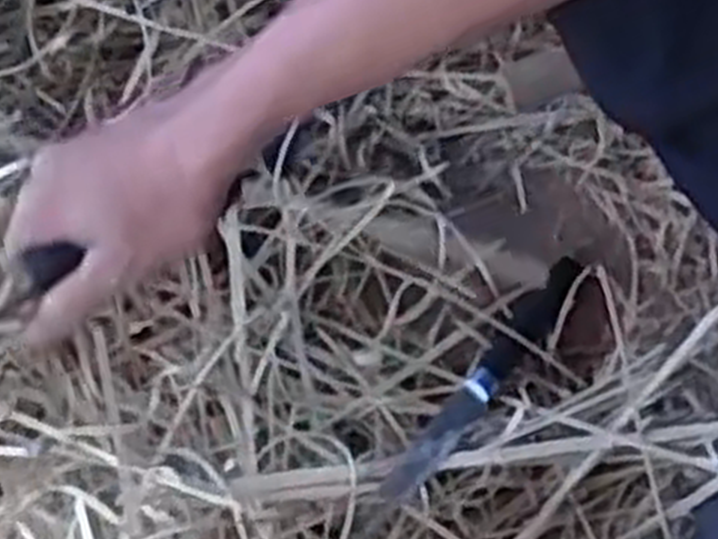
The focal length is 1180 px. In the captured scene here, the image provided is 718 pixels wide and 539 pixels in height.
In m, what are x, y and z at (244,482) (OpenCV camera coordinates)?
(-0.063, 0.117, 0.656)

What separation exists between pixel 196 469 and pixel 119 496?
42mm

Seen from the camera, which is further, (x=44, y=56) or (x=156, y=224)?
(x=44, y=56)

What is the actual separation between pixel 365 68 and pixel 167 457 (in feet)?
0.875

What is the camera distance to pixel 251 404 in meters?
0.679

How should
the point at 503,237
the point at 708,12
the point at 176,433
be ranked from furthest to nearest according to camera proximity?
the point at 503,237, the point at 176,433, the point at 708,12

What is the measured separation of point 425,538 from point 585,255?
0.206 metres

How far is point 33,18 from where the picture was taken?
71.8 centimetres

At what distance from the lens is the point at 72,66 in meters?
0.721

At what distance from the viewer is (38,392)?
658mm

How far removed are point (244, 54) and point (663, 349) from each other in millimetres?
342

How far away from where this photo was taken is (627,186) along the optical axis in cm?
73.7

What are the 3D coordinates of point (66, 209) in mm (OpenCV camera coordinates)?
(-127, -26, 510)

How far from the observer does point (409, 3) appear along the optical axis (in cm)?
45.1

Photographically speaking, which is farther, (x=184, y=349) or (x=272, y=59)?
(x=184, y=349)

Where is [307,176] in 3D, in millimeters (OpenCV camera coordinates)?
(-32, -58, 725)

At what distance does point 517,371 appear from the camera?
27.93 inches

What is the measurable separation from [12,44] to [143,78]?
87 mm

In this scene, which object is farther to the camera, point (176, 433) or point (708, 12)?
point (176, 433)

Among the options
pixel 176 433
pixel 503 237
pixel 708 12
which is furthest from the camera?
pixel 503 237

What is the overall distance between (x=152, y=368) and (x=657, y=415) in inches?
11.48

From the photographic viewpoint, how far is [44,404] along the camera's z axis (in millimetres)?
659

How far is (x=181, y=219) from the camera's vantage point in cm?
49.6
